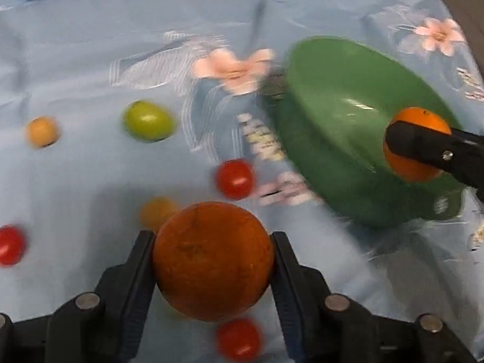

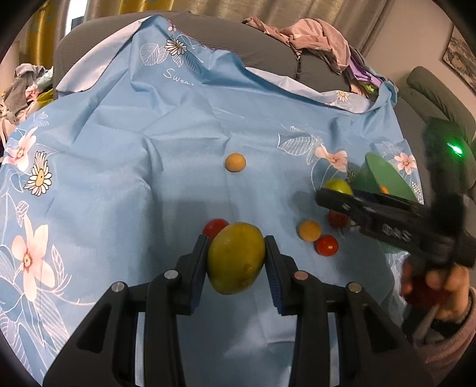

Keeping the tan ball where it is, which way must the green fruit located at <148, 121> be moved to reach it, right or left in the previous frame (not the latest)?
left
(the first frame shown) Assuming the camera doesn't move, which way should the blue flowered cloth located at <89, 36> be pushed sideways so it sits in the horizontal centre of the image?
right
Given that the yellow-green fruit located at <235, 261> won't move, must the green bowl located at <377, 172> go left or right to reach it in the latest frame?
left
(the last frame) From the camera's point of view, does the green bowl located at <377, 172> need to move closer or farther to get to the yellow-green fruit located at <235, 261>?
closer
